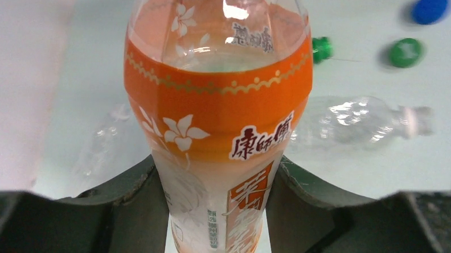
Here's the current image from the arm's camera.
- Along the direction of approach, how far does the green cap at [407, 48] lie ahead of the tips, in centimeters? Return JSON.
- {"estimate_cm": 13}
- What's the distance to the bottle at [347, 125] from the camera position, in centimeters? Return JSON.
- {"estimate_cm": 25}
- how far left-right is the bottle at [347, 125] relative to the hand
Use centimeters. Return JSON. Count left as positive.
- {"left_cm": -13}
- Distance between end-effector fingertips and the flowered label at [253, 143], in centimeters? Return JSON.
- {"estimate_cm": 8}
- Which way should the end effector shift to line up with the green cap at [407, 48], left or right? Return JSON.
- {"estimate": "right"}
